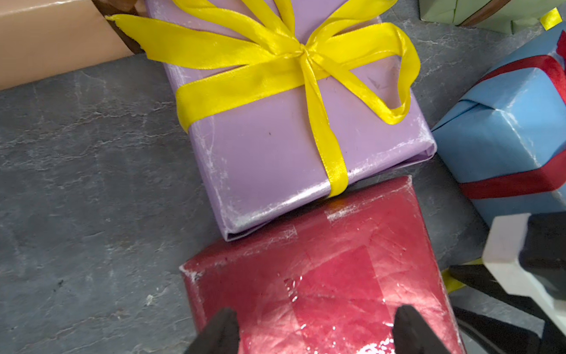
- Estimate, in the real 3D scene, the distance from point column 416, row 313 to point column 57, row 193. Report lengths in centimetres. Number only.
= 22.1
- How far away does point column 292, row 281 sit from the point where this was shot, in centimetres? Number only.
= 15.0
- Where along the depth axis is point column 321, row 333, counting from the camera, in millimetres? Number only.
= 149
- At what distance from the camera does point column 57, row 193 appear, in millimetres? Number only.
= 203
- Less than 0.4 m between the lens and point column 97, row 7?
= yes
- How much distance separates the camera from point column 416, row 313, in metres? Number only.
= 0.087
